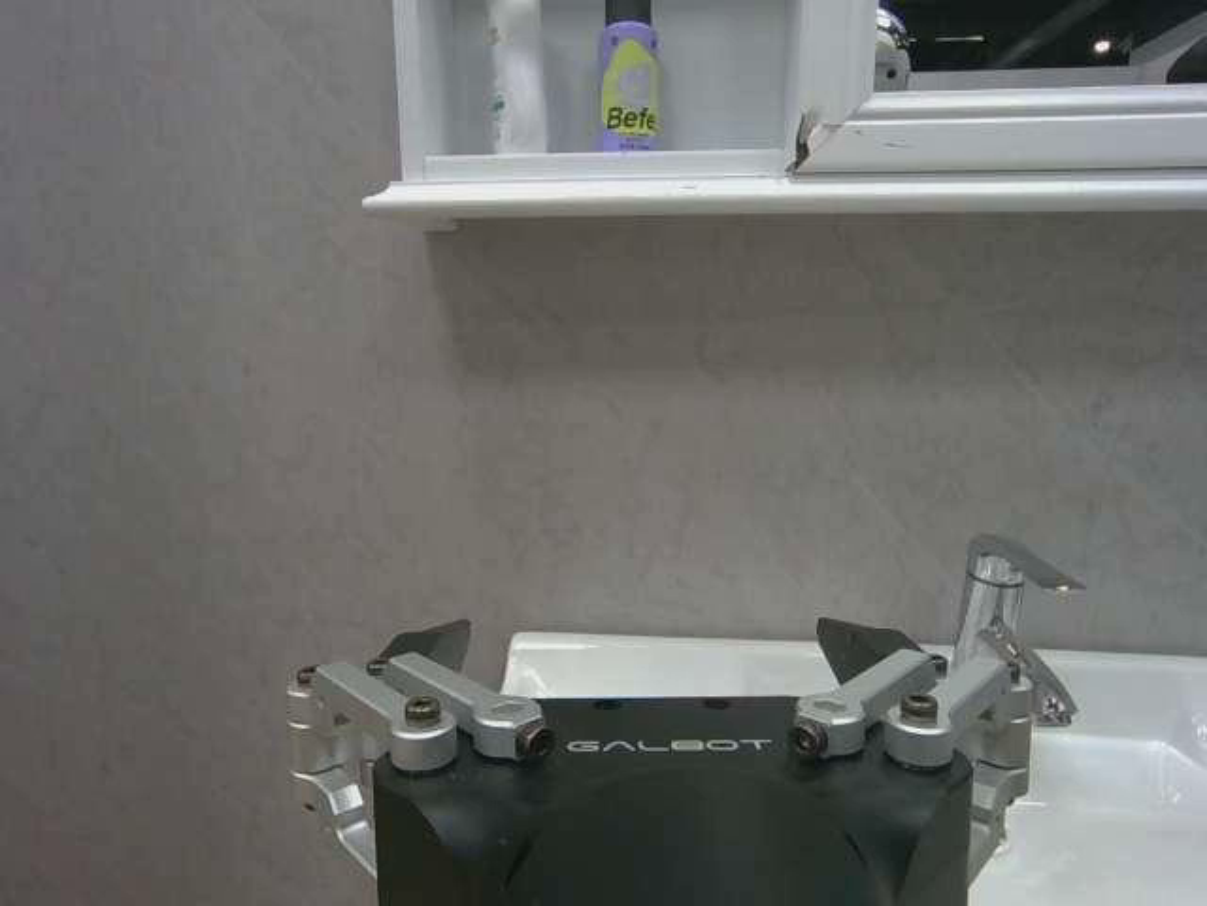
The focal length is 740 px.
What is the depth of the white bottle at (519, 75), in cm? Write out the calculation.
Physical size ≈ 3.4 cm
Edge pixels: (494, 77), (542, 75)
Size in the image = √((542 − 494)² + (77 − 75)²) = 48 px
Depth = focal length × physical size ÷ size in the image = 740 × 3.4 ÷ 48 = 52.4 cm
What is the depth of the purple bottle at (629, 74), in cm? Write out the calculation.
Physical size ≈ 4.2 cm
Edge pixels: (601, 74), (659, 76)
Size in the image = √((659 − 601)² + (76 − 74)²) = 58 px
Depth = focal length × physical size ÷ size in the image = 740 × 4.2 ÷ 58 = 53.6 cm
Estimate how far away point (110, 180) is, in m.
0.654
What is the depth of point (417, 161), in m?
0.521
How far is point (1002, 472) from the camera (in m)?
0.629
